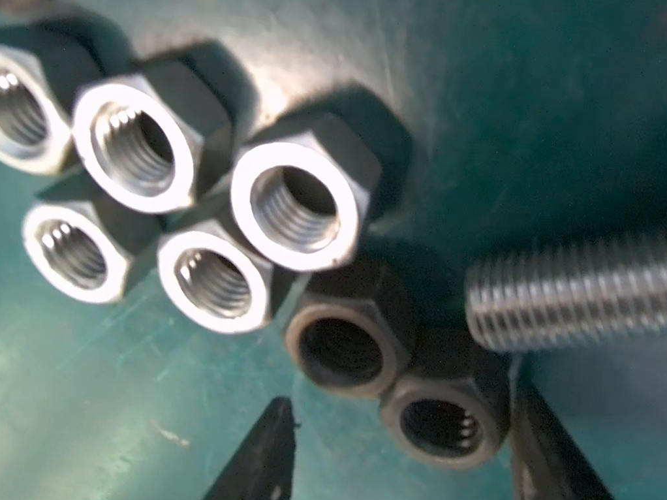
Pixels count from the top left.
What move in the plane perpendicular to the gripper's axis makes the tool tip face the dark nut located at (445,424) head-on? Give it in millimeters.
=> 8 to the right, then 7 up
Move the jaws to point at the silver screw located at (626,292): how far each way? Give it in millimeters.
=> 30 to the right, then 47 up
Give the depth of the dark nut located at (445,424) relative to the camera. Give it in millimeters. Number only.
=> 90
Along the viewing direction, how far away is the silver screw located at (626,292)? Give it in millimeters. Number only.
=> 62
